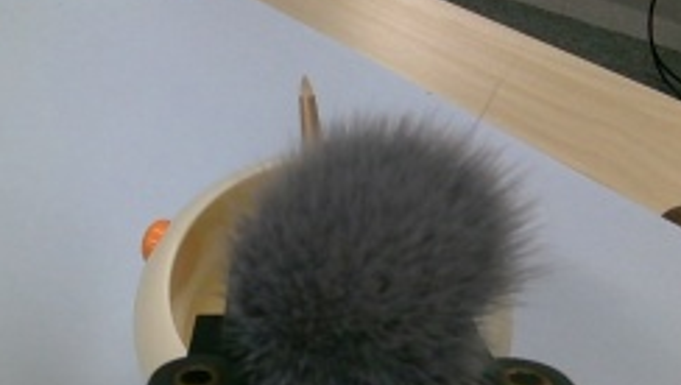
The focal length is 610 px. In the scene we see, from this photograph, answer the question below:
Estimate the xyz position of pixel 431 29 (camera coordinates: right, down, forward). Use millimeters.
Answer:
(58, -107, 421)

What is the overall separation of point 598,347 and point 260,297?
21.6 cm

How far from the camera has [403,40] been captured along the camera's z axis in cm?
41.4

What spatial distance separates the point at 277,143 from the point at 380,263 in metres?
0.264

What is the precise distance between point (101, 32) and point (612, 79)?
322 mm

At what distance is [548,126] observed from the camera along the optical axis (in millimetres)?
359

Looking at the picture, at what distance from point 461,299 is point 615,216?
0.250 m

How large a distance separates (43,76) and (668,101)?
373mm

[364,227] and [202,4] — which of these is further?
[202,4]

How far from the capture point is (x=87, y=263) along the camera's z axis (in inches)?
10.99

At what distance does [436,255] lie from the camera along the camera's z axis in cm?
7.0

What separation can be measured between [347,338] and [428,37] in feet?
1.213

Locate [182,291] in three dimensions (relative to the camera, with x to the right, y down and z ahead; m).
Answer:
(-0.045, 0.028, 0.167)

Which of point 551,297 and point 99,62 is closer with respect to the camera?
point 551,297

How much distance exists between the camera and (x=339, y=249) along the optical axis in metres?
0.071

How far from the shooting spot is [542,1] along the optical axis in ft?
5.224

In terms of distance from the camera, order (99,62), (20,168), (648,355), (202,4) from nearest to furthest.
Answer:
(648,355) → (20,168) → (99,62) → (202,4)

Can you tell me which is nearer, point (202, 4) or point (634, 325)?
point (634, 325)

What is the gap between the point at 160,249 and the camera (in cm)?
16.6

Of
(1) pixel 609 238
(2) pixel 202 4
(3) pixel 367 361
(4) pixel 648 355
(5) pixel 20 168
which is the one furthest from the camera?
(2) pixel 202 4

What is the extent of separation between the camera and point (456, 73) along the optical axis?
391mm

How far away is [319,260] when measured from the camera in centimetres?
7.1

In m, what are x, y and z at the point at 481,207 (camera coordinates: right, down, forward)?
(0.016, 0.002, 0.073)
